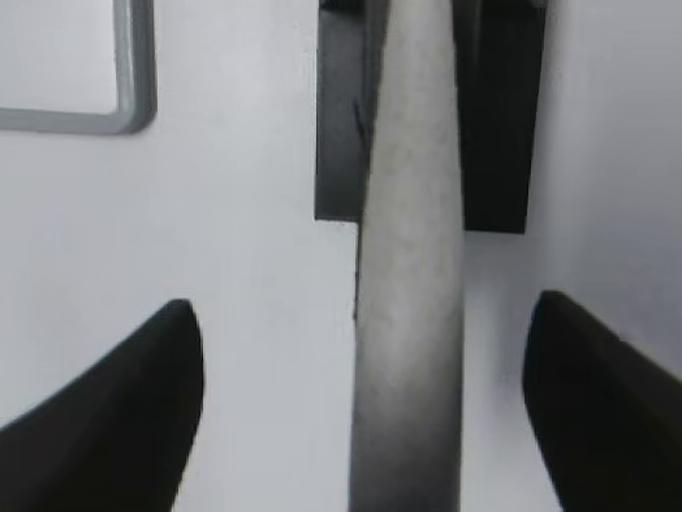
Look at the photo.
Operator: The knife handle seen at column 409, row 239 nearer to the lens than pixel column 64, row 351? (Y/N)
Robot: Y
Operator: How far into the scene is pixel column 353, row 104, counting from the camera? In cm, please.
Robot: 22.7 centimetres
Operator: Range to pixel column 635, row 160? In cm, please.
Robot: 22.2 centimetres
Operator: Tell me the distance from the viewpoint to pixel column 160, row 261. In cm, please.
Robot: 26.0 centimetres
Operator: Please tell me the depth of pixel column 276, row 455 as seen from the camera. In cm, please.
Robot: 27.7 centimetres
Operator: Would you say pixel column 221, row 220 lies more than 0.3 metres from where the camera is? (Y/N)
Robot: N
